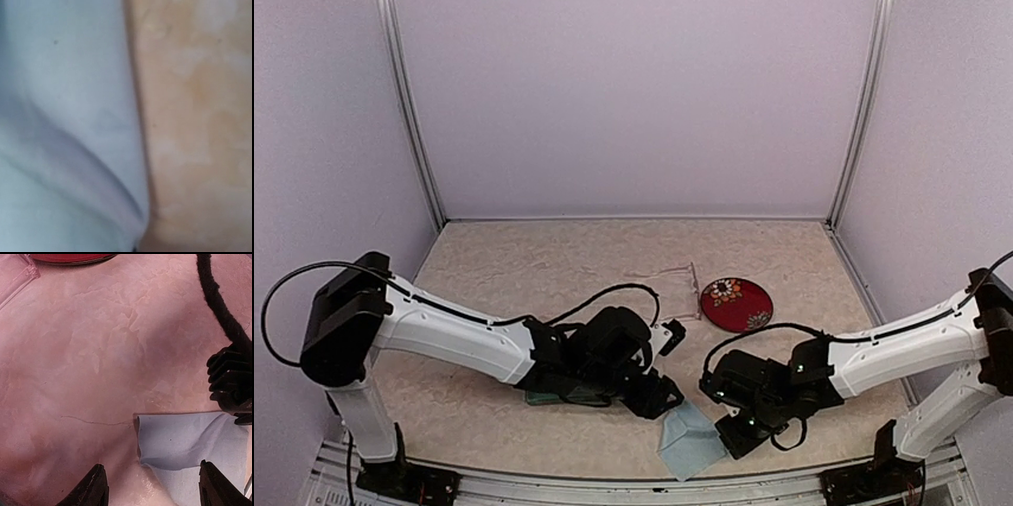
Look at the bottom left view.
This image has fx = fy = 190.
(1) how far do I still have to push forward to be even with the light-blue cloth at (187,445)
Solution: About 5.8 centimeters.
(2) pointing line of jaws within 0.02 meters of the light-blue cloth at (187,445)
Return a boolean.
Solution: False
